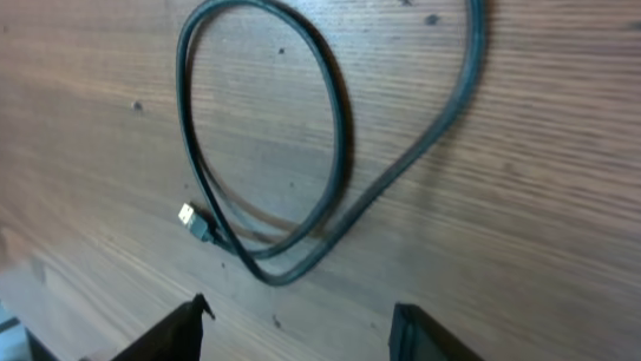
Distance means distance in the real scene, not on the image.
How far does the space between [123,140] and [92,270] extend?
0.590 feet

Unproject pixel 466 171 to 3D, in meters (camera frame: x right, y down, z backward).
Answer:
(0.058, -0.004, -0.155)

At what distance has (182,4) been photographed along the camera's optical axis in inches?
8.47

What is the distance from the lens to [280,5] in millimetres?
181

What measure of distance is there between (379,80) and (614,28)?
7.8 centimetres

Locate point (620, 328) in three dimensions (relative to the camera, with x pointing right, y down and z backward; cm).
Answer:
(10.7, 5.3, -14.1)

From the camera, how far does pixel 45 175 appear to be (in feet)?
1.266

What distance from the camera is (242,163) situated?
0.731 feet

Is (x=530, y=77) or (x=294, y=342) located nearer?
(x=530, y=77)

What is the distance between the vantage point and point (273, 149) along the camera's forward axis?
0.207 m

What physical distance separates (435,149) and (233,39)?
0.120m

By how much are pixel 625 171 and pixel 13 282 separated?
2.425 ft

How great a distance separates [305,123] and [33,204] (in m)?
0.408

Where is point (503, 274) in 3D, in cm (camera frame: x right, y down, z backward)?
(7.4, 3.8, -15.8)

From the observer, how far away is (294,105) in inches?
7.55

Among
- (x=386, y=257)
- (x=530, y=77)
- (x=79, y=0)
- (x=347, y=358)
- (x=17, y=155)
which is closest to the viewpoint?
(x=530, y=77)

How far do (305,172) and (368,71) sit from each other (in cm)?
6.2

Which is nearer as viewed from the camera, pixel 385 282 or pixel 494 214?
pixel 494 214

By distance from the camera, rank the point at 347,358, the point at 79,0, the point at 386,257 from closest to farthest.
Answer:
the point at 386,257 < the point at 347,358 < the point at 79,0

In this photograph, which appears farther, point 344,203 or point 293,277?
point 293,277

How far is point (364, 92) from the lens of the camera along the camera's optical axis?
0.170 metres

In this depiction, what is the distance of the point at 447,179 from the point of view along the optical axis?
0.526ft

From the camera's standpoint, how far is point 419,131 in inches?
6.36
